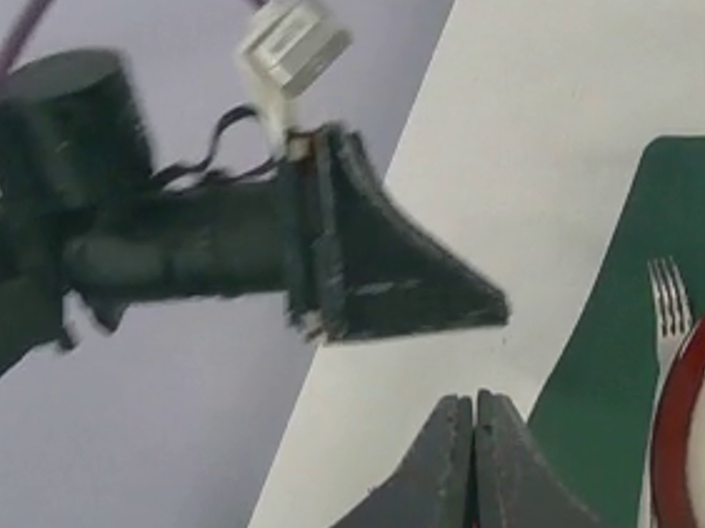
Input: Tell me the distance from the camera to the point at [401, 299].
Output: 18.0in
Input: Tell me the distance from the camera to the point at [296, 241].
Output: 17.8in
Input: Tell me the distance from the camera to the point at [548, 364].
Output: 25.7in
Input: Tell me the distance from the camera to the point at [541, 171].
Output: 29.4in
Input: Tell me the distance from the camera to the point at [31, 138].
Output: 17.5in
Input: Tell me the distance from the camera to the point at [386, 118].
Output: 41.8in
